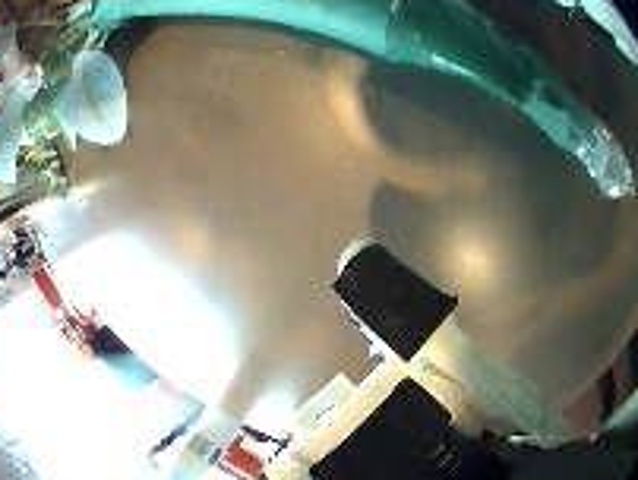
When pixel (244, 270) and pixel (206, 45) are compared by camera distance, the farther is pixel (244, 270).
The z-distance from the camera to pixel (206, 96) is 10.6 cm.
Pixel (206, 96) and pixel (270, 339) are 17.8 cm apart.
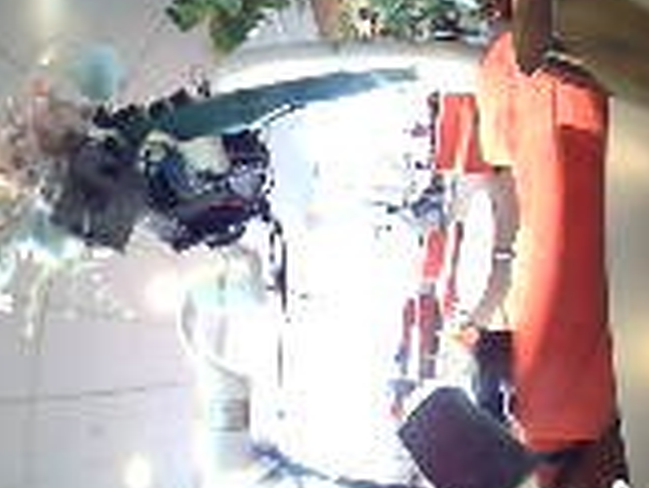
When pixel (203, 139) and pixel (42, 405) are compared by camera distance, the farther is pixel (42, 405).
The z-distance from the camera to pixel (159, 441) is 217.2 cm.
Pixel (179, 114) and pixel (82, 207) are 10.6 cm apart.
